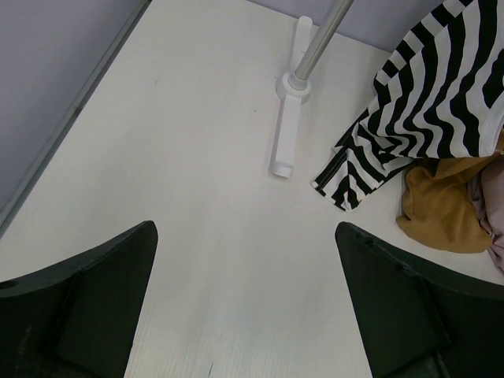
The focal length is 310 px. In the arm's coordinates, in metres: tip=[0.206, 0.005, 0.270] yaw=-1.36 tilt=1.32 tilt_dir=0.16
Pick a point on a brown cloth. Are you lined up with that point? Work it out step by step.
Brown cloth: at (439, 218)
Going straight down, the gripper lands at: (207, 297)
Error right in the image ~ 0.353 m
Error up in the image ~ 0.125 m
Image right, in the arm's axes = (cos(yaw), sin(yaw)) = (cos(-1.36), sin(-1.36)) = (0.209, -0.978)
Image up, in the arm's axes = (-sin(yaw), cos(yaw)) = (0.978, 0.209)
Move = error right * image right + error up * image up = 0.353 * (0.209, -0.978) + 0.125 * (0.978, 0.209) = (0.196, -0.319) m
New position = tip + move = (0.206, 0.005) + (0.196, -0.319) = (0.402, -0.314) m
Distance to move = sqrt(0.196**2 + (-0.319)**2) = 0.374 m
Lined up (within 0.02 m)? 0.374 >= 0.02, so no
